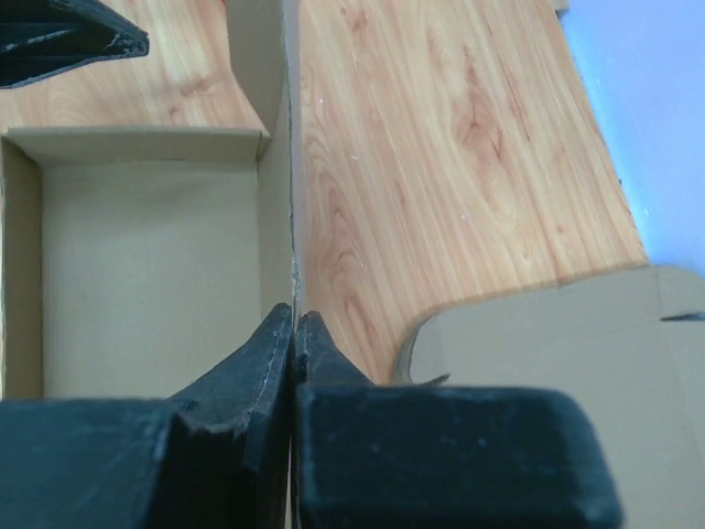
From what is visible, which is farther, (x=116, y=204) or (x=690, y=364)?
(x=690, y=364)

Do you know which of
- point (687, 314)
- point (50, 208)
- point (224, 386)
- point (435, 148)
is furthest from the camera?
point (687, 314)

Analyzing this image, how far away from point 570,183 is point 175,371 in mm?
447

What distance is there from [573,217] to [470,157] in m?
0.13

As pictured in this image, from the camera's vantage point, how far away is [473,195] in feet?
1.62

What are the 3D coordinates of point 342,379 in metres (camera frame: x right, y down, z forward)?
(-0.002, 0.021, 0.089)

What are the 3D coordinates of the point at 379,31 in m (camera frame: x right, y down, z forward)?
(0.027, -0.240, 0.488)

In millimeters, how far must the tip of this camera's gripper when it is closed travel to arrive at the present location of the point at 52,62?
191

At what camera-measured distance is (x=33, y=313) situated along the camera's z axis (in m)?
0.35

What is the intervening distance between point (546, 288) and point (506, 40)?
27.6cm

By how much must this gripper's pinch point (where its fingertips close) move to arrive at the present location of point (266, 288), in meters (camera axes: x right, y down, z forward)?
(-0.057, 0.003, 0.254)

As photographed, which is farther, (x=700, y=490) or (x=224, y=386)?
(x=700, y=490)

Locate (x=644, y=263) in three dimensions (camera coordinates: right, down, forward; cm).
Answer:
(32.2, -0.1, 54.6)

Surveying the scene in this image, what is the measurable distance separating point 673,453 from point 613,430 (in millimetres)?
72

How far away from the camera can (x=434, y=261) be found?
0.47 meters

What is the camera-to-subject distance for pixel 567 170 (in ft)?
1.75

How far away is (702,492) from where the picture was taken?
1.646ft

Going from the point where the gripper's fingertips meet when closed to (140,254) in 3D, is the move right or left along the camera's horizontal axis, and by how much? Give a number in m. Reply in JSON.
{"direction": "left", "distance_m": 0.162}

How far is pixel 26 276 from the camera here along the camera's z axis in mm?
346

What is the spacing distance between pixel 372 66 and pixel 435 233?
0.591 ft

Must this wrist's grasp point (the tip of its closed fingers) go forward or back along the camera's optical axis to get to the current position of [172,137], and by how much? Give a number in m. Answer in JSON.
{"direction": "forward", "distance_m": 0.211}

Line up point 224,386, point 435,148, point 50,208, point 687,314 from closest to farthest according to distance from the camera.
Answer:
point 224,386, point 50,208, point 435,148, point 687,314

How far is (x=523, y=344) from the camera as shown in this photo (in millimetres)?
469

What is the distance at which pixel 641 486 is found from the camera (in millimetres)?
485

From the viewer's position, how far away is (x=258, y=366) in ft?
0.31

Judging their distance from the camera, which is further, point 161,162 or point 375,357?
point 375,357

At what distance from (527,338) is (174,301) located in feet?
1.09
